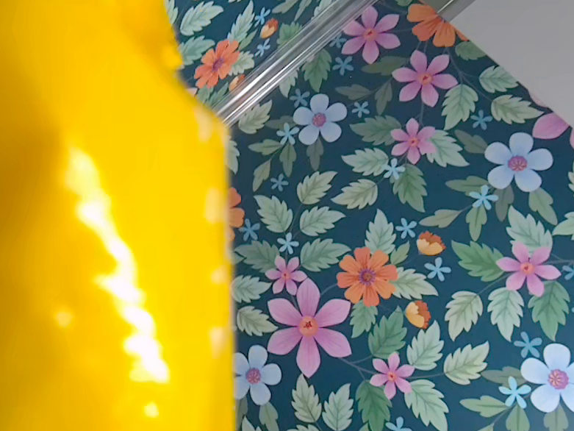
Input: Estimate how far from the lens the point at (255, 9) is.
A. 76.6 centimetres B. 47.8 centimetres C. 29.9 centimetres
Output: A
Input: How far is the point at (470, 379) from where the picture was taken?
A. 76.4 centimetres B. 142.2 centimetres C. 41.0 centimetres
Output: A
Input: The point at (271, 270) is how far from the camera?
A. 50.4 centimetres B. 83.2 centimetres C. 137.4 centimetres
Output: B
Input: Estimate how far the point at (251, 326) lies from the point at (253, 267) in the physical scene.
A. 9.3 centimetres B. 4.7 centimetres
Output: A
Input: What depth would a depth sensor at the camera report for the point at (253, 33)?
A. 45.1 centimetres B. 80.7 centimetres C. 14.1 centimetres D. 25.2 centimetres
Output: B
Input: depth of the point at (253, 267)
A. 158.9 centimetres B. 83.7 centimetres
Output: B
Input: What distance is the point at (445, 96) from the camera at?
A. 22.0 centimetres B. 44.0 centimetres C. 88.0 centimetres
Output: C
